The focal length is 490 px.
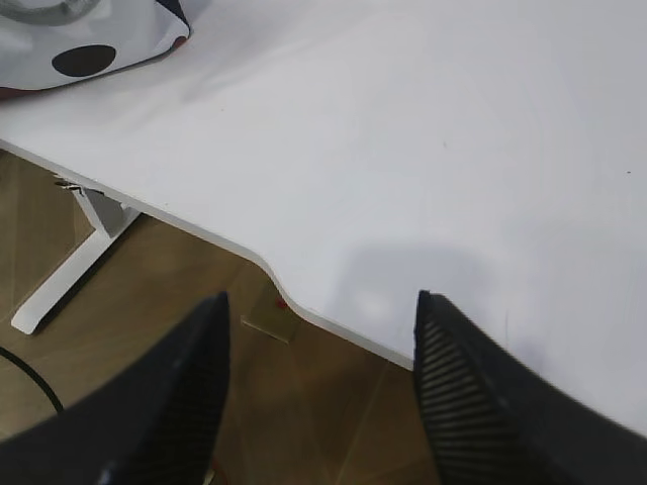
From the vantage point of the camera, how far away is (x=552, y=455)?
0.200ft

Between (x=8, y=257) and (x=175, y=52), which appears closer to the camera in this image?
(x=175, y=52)

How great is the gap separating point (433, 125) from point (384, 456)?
2.916 feet

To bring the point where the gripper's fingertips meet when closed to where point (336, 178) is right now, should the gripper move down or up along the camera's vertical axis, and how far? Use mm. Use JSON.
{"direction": "up", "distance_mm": 64}

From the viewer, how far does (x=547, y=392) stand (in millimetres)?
78

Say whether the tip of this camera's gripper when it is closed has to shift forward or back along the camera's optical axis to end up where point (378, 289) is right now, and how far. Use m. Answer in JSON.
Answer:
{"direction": "forward", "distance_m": 0.236}

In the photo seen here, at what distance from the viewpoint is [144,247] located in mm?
1403

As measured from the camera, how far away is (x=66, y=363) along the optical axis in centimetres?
116.5

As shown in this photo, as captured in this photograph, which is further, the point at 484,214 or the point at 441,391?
the point at 484,214

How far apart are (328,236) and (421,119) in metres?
0.159

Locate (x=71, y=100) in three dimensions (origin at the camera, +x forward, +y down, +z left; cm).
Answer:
(45.8, -11.3, 23.3)

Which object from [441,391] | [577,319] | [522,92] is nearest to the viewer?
[441,391]

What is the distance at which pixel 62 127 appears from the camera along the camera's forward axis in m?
0.437

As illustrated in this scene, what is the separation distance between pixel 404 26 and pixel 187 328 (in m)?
0.518

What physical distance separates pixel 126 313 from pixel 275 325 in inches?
14.92

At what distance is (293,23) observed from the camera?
54.1cm

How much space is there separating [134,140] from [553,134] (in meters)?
0.374

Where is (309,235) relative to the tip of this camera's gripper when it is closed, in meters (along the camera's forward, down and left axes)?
(0.260, -0.016, 0.011)

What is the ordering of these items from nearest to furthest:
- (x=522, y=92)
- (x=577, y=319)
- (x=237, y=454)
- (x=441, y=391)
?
(x=441, y=391) → (x=577, y=319) → (x=522, y=92) → (x=237, y=454)

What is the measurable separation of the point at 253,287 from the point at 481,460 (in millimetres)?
1281

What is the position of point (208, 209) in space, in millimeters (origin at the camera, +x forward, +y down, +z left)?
(391, -11, 92)

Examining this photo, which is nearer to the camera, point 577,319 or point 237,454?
point 577,319

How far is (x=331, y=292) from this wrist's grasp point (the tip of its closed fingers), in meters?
0.234

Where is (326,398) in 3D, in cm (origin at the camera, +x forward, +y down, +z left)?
(115.8, 40.6, 0.0)

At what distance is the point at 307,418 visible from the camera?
3.701 ft

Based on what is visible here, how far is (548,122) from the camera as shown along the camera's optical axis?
0.464 m

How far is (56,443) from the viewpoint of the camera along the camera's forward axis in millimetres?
64
